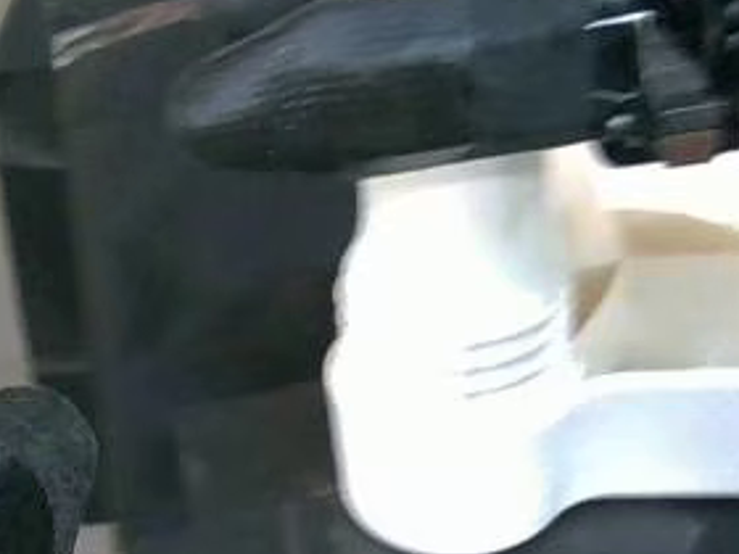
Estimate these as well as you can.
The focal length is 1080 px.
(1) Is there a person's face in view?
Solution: No, there is no face in view.
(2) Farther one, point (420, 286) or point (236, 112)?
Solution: point (420, 286)
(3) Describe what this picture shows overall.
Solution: A bright white, smooth object with rounded edges stands out against a dark, blurry background. A shiny black part reaches across the top, and a rounded dark grey shape sits at the lower left. The right side has some pale tan areas, and the whole picture is soft and out of focus.
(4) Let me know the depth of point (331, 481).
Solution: approx. 0.265 metres
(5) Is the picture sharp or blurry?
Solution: The picture is blurry.
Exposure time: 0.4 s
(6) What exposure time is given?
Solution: 0.4 s
